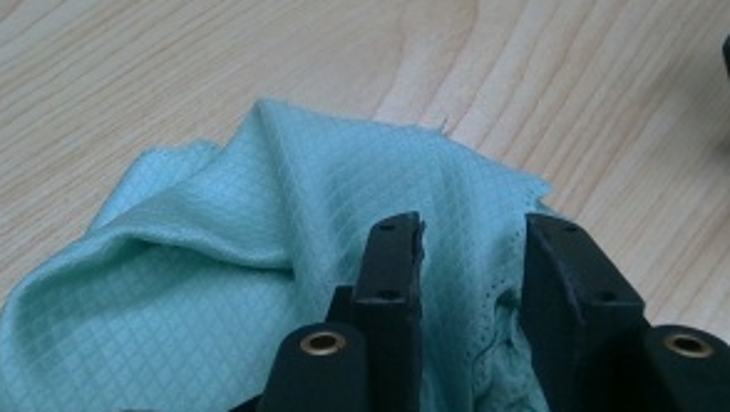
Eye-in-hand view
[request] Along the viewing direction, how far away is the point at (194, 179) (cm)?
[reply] The point at (194, 179) sits about 11.2 centimetres away.
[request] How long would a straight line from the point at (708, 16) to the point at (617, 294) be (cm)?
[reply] 16.2 centimetres
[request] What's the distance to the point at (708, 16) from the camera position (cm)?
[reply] Around 18.1 centimetres.
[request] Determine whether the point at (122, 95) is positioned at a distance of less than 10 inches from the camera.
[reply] Yes.
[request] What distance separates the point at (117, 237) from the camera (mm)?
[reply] About 97 millimetres.
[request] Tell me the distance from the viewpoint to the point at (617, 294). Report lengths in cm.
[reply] 7.0 centimetres from the camera.
